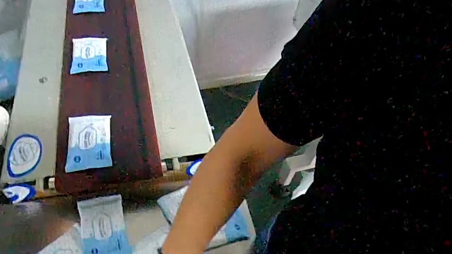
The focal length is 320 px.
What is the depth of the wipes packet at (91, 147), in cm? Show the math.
Opposite edges: (88, 115), (88, 169)
Real size ≈ 11.0 cm
Size in the image = 169 − 115 = 54 px
Distance from the camera = focal length × real size ÷ size in the image = 320 × 11.0 ÷ 54 = 65.2 cm
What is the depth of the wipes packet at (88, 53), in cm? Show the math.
Opposite edges: (69, 69), (108, 69)
Real size ≈ 9.9 cm
Size in the image = 108 − 69 = 39 px
Distance from the camera = focal length × real size ÷ size in the image = 320 × 9.9 ÷ 39 = 81.2 cm
